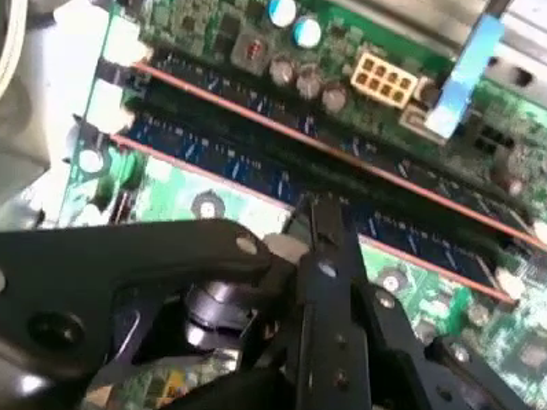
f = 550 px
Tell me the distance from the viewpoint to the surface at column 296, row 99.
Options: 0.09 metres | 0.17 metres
0.17 metres
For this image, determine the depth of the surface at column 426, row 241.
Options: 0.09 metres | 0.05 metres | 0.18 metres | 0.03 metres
0.18 metres
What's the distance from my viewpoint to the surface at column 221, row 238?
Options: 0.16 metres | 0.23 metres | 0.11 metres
0.11 metres
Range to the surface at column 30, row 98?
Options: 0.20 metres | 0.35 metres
0.20 metres
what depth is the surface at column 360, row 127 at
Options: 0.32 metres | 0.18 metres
0.18 metres
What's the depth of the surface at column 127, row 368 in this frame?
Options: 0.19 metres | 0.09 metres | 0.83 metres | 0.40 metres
0.09 metres
